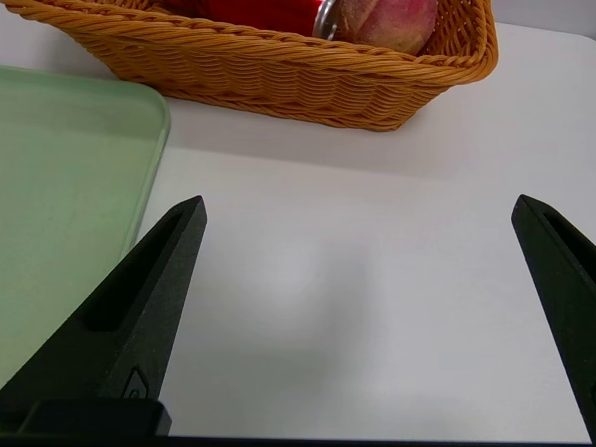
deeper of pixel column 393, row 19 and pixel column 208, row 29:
pixel column 393, row 19
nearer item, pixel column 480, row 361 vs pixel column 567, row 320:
pixel column 567, row 320
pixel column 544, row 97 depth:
36.5 centimeters
